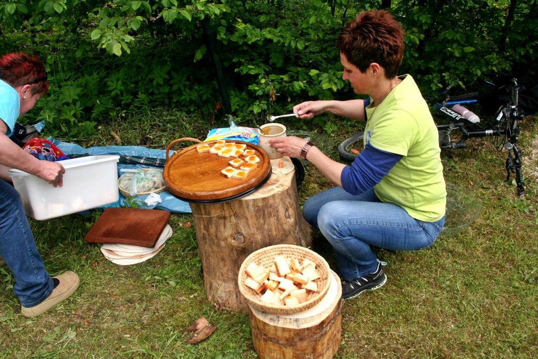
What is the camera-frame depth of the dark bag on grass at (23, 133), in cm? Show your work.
Opposite edges: (11, 140), (34, 126)
Actual span parallel to the image plane ≈ 24.3 cm
Span in pixels = √((34 − 11)² + (140 − 126)²) = 27 px
Focal length ≈ 430 px
Distance = focal length × actual span / span in pixels = 430 × 24.3 / 27 = 387.0 cm
